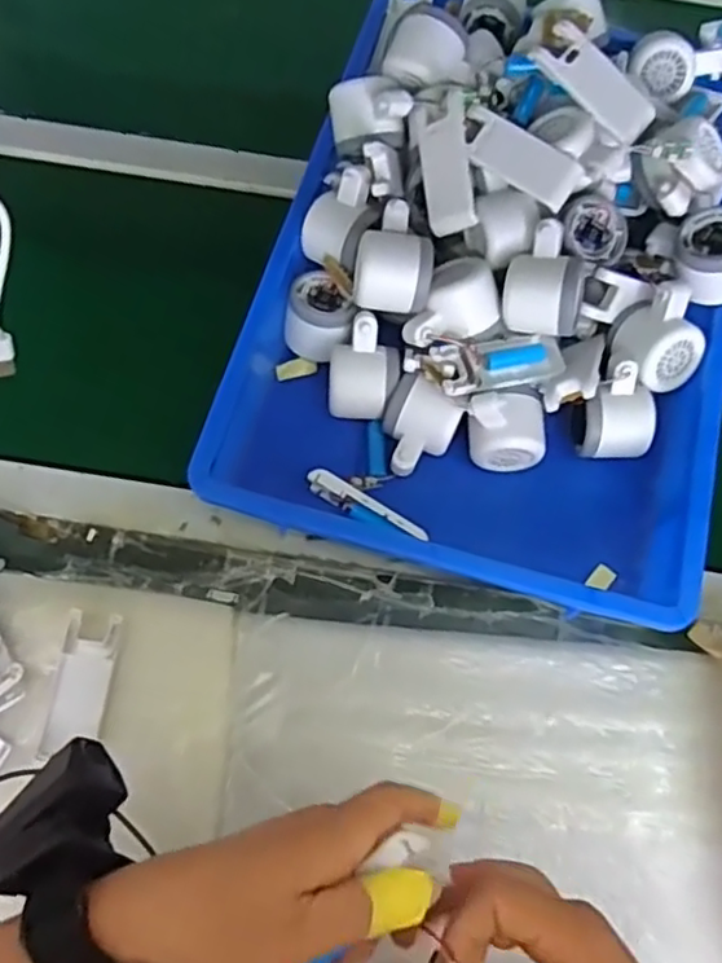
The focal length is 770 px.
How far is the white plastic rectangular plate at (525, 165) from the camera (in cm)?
59.5
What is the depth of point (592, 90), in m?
0.581
